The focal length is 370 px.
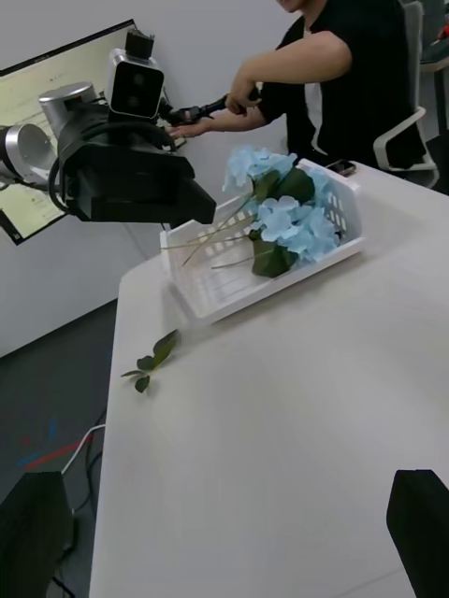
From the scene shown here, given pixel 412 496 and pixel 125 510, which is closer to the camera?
pixel 412 496

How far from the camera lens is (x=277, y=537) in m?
0.365

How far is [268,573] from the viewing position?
1.132 ft

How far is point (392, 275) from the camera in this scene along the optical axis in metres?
0.587

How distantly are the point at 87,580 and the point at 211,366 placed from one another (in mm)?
1110

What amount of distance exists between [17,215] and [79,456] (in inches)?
45.72

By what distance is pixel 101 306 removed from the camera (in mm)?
2663

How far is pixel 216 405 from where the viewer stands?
534 mm

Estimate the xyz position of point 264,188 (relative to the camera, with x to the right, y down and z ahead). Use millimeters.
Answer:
(83, -209, 684)

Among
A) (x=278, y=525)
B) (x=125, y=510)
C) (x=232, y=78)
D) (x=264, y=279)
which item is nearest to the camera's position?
(x=278, y=525)

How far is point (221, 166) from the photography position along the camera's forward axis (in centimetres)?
232.4

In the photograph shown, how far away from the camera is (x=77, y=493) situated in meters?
1.507

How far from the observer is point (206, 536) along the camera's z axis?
0.395m

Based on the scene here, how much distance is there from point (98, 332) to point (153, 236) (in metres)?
0.739

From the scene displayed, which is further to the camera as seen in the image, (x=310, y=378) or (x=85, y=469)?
(x=85, y=469)

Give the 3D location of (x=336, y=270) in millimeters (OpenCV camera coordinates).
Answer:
(209, -53, 658)

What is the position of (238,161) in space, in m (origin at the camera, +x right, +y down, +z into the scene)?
(0.036, -0.270, 0.712)

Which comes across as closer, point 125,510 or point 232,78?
point 125,510

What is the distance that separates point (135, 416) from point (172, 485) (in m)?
0.155

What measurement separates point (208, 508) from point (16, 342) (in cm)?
267.8

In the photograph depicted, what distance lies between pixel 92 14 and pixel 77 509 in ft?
7.533

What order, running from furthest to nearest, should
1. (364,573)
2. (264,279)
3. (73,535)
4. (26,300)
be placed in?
(26,300) > (73,535) > (264,279) > (364,573)

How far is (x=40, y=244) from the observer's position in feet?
7.571
